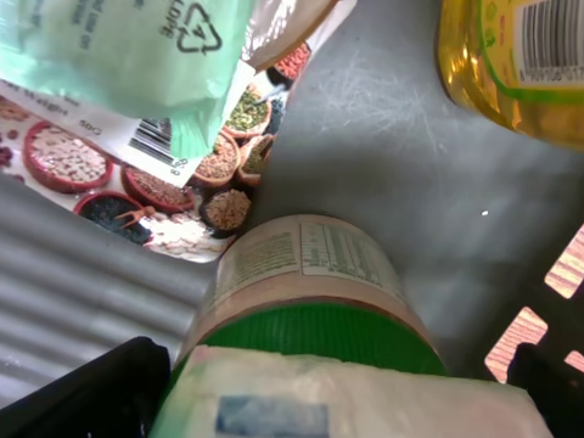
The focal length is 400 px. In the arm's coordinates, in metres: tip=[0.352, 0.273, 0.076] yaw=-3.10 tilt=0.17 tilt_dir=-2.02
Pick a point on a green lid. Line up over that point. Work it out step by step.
Green lid: pixel (307, 331)
Going straight down, the gripper lands at: (319, 266)
Error right in the picture ~ -0.005 m
Error up in the picture ~ 0.016 m (measured parallel to the ground, though from here the point appears below the landing spot)
Picture right, in the arm's axes = (cos(yaw), sin(yaw)) = (cos(-3.10), sin(-3.10)) = (-0.999, -0.042)
Picture up, in the arm's axes = (-sin(yaw), cos(yaw)) = (0.042, -0.999)
Move = error right * picture right + error up * picture up = -0.005 * (-0.999, -0.042) + 0.016 * (0.042, -0.999) = (0.006, -0.016) m
Goal = tip + move = (0.352, 0.273) + (0.006, -0.016) = (0.358, 0.257) m
Length of the move = sqrt(0.006**2 + (-0.016)**2) = 0.017 m
Lined up already (within 0.02 m)? 0.017 < 0.02, so yes
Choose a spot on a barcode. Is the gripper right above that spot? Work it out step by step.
Barcode: pixel (576, 67)
Going straight down, the gripper lands at: (319, 266)
Error right in the picture ~ 0.042 m
Error up in the picture ~ 0.066 m
Picture right, in the arm's axes = (cos(yaw), sin(yaw)) = (cos(-3.10), sin(-3.10)) = (-0.999, -0.042)
Picture up, in the arm's axes = (-sin(yaw), cos(yaw)) = (0.042, -0.999)
Move = error right * picture right + error up * picture up = 0.042 * (-0.999, -0.042) + 0.066 * (0.042, -0.999) = (-0.039, -0.068) m
Goal = tip + move = (0.352, 0.273) + (-0.039, -0.068) = (0.313, 0.205) m
Length of the move = sqrt((-0.039)**2 + (-0.068)**2) = 0.078 m
Lined up (within 0.02 m)? 0.078 >= 0.02, so no
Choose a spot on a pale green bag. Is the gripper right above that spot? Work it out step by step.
Pale green bag: pixel (102, 49)
Going straight down, the gripper lands at: (319, 266)
Error right in the picture ~ -0.043 m
Error up in the picture ~ 0.069 m
Picture right, in the arm's axes = (cos(yaw), sin(yaw)) = (cos(-3.10), sin(-3.10)) = (-0.999, -0.042)
Picture up, in the arm's axes = (-sin(yaw), cos(yaw)) = (0.042, -0.999)
Move = error right * picture right + error up * picture up = -0.043 * (-0.999, -0.042) + 0.069 * (0.042, -0.999) = (0.046, -0.067) m
Goal = tip + move = (0.352, 0.273) + (0.046, -0.067) = (0.398, 0.206) m
Length of the move = sqrt(0.046**2 + (-0.067)**2) = 0.081 m
Lined up (within 0.02 m)? 0.081 >= 0.02, so no
